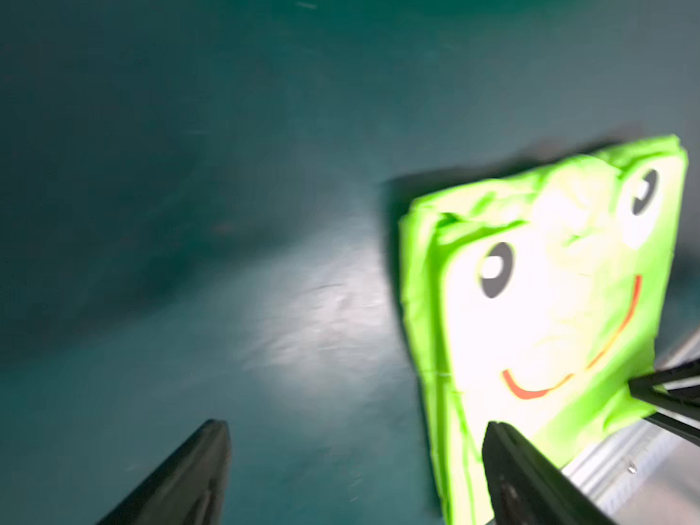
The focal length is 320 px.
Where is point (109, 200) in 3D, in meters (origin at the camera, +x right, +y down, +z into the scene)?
(-0.083, -0.020, 0.114)

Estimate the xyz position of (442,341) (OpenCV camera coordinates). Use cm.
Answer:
(4.7, 3.7, 16.1)

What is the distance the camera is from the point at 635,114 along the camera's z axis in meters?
0.21

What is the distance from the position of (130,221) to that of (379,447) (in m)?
0.17

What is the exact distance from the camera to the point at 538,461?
74mm

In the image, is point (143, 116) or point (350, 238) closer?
point (143, 116)

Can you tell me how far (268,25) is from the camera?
120 mm

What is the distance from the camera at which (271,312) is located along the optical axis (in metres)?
0.15

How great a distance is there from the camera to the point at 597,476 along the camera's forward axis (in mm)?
319

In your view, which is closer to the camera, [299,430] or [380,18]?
[380,18]

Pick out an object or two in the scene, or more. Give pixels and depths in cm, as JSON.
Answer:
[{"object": "raincoat", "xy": [549, 300], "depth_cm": 18.6}]

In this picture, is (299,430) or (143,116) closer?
(143,116)

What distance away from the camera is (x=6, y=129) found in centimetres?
10.0

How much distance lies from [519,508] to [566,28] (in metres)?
0.22

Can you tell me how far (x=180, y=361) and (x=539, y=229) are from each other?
18.4cm

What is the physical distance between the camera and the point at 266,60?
122mm

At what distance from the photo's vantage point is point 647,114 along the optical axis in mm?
220

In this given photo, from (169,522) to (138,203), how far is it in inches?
3.69
